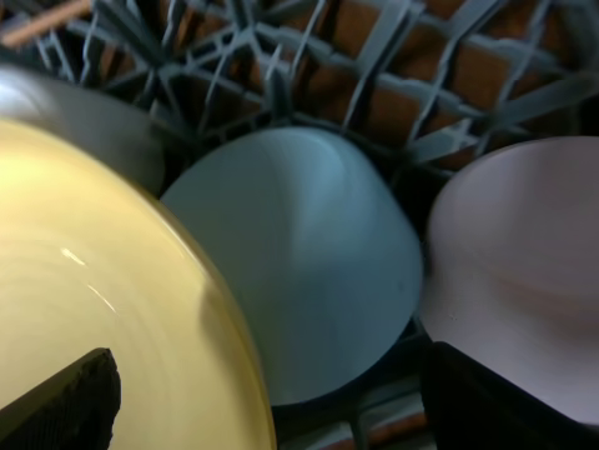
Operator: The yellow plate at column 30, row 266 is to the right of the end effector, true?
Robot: nope
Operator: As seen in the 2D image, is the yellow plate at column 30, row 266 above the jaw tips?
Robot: Yep.
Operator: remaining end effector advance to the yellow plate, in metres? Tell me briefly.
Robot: Approximately 0.051 metres.
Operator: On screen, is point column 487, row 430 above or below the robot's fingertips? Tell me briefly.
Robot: Point column 487, row 430 appears below the robot's fingertips in the picture.
